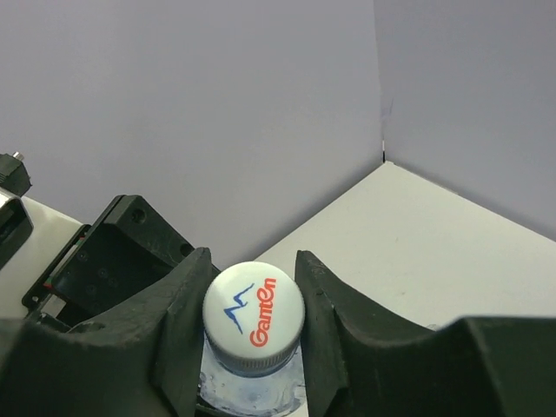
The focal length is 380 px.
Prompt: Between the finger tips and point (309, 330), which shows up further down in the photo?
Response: point (309, 330)

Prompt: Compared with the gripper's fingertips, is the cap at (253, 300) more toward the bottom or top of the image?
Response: bottom

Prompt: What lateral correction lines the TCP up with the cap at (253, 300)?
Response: 0.1 centimetres right

